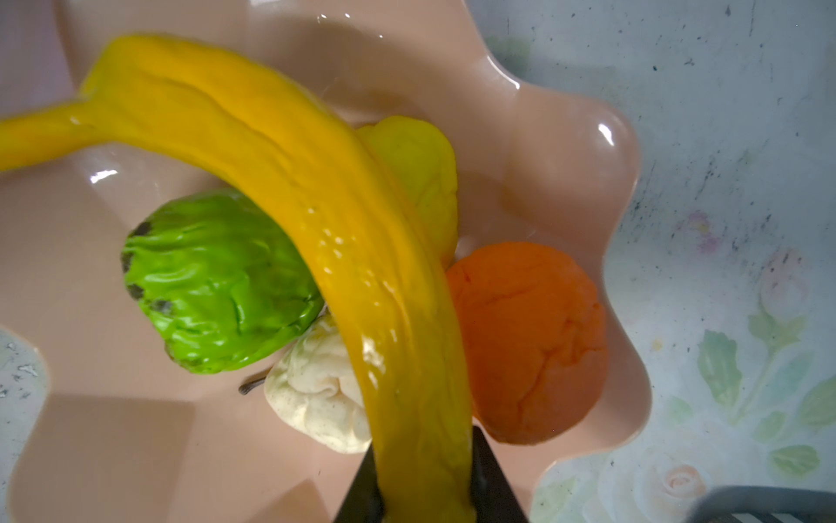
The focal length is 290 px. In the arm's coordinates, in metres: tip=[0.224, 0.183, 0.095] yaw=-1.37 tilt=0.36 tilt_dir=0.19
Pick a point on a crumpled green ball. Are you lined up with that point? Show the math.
Crumpled green ball: pixel (217, 281)
Where the gripper would land: (421, 441)
Error right in the image ≈ -0.065 m
Error up in the image ≈ 0.048 m
Image right, in the arm's axes = (cos(yaw), sin(yaw)) = (cos(-1.37), sin(-1.37)) = (0.199, -0.980)
Image up, in the arm's axes = (-sin(yaw), cos(yaw)) = (0.980, 0.199)
Move = error right · image right + error up · image up = -0.065 · (0.199, -0.980) + 0.048 · (0.980, 0.199) = (0.034, 0.073) m
Goal = tip + move = (0.224, 0.183) + (0.034, 0.073) = (0.258, 0.256) m
Distance to move = √(0.034² + 0.073²) = 0.081 m
Lined up (within 0.02 m)? 0.081 ≥ 0.02, so no
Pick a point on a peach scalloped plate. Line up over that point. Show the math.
Peach scalloped plate: pixel (564, 149)
Where the gripper would land: (421, 441)
Error right in the image ≈ 0.058 m
Error up in the image ≈ 0.092 m
Image right, in the arm's axes = (cos(yaw), sin(yaw)) = (cos(-1.37), sin(-1.37)) = (0.199, -0.980)
Image up, in the arm's axes = (-sin(yaw), cos(yaw)) = (0.980, 0.199)
Move = error right · image right + error up · image up = 0.058 · (0.199, -0.980) + 0.092 · (0.980, 0.199) = (0.102, -0.039) m
Goal = tip + move = (0.224, 0.183) + (0.102, -0.039) = (0.326, 0.144) m
Distance to move = √(0.102² + (-0.039)²) = 0.109 m
Lined up to begin with (within 0.02 m)? 0.109 ≥ 0.02, so no
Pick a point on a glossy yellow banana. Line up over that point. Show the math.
Glossy yellow banana: pixel (317, 217)
Where the gripper would land: (421, 441)
Error right in the image ≈ -0.021 m
Error up in the image ≈ 0.064 m
Image right, in the arm's axes = (cos(yaw), sin(yaw)) = (cos(-1.37), sin(-1.37)) = (0.199, -0.980)
Image up, in the arm's axes = (-sin(yaw), cos(yaw)) = (0.980, 0.199)
Move = error right · image right + error up · image up = -0.021 · (0.199, -0.980) + 0.064 · (0.980, 0.199) = (0.059, 0.033) m
Goal = tip + move = (0.224, 0.183) + (0.059, 0.033) = (0.283, 0.216) m
Distance to move = √(0.059² + 0.033²) = 0.068 m
Lined up to begin with (within 0.02 m)? 0.068 ≥ 0.02, so no
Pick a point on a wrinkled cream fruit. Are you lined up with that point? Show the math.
Wrinkled cream fruit: pixel (317, 393)
Where the gripper would land: (421, 441)
Error right in the image ≈ -0.040 m
Error up in the image ≈ 0.005 m
Image right, in the arm's axes = (cos(yaw), sin(yaw)) = (cos(-1.37), sin(-1.37)) = (0.199, -0.980)
Image up, in the arm's axes = (-sin(yaw), cos(yaw)) = (0.980, 0.199)
Move = error right · image right + error up · image up = -0.040 · (0.199, -0.980) + 0.005 · (0.980, 0.199) = (-0.003, 0.040) m
Goal = tip + move = (0.224, 0.183) + (-0.003, 0.040) = (0.221, 0.223) m
Distance to move = √((-0.003)² + 0.040²) = 0.040 m
Lined up (within 0.02 m)? 0.040 ≥ 0.02, so no
